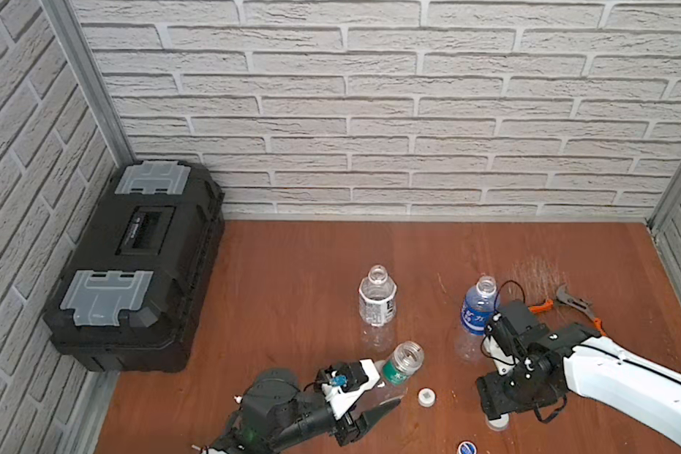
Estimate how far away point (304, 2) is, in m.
0.889
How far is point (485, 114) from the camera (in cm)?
106.6
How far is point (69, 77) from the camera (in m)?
0.952
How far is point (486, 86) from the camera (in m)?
1.015
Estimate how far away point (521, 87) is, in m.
1.005
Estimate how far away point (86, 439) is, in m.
0.925
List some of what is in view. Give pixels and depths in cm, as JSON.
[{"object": "black plastic toolbox", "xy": [130, 294], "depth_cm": 86.9}]
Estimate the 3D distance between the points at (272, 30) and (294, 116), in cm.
17.4
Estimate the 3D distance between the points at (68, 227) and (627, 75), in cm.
106.0
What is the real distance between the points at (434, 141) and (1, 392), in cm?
87.7
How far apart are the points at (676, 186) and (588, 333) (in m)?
0.703
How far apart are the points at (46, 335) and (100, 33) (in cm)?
53.3
